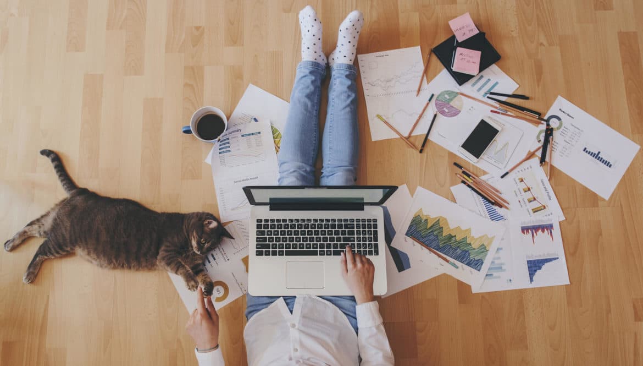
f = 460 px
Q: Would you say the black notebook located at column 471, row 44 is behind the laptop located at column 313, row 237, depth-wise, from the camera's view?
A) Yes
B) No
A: A
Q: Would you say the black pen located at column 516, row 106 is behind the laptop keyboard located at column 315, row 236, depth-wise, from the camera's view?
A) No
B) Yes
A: B
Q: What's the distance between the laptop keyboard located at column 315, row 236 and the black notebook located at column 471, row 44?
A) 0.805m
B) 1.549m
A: A
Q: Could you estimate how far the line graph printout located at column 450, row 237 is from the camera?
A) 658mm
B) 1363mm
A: B
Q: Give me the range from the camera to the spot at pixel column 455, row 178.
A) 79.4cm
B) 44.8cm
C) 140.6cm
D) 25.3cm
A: C
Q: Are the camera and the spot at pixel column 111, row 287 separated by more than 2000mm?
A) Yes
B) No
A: B
